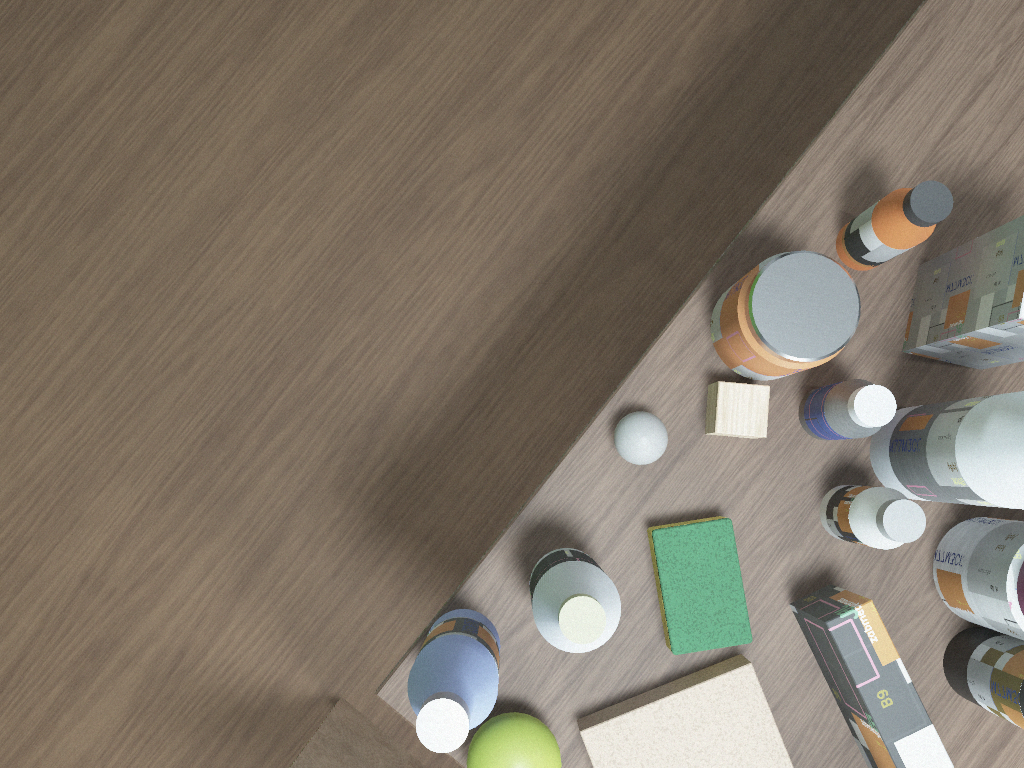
(1) If I'm looking through this camera, how far away is the ball at <640, 438>?
Options: 111 centimetres | 49 centimetres | 74 centimetres | 168 centimetres
Solution: 74 centimetres
(2) Is the bottle at <846, 410> further away from the camera than the point at <21, 208>?
Options: No | Yes
Solution: No
(3) Which has the larger distance to the camera, the sponge at <699, 585> or the point at <987, 423>?
Options: the point at <987, 423> | the sponge at <699, 585>
Solution: the sponge at <699, 585>
(4) please estimate depth for the block at <737, 410>
Options: 19 centimetres | 37 centimetres | 147 centimetres | 74 centimetres
Solution: 74 centimetres
